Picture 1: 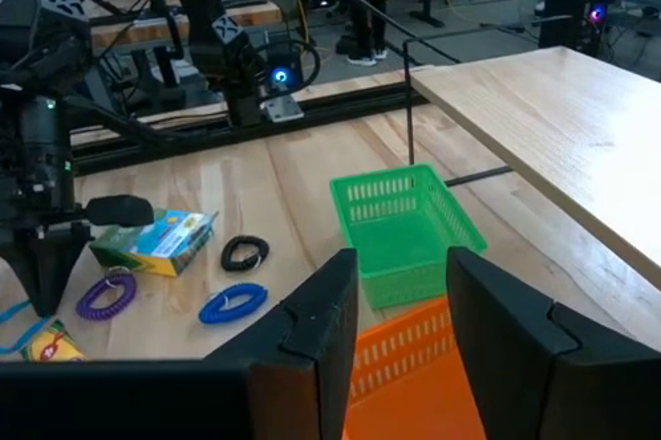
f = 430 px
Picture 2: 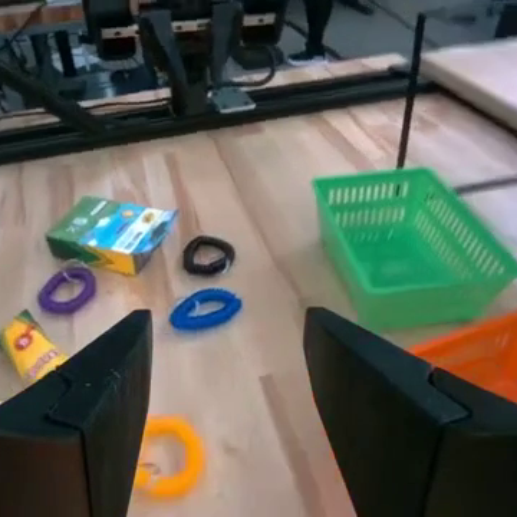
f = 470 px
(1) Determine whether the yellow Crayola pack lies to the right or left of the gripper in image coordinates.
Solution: Left.
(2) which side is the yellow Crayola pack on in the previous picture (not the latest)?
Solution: Left.
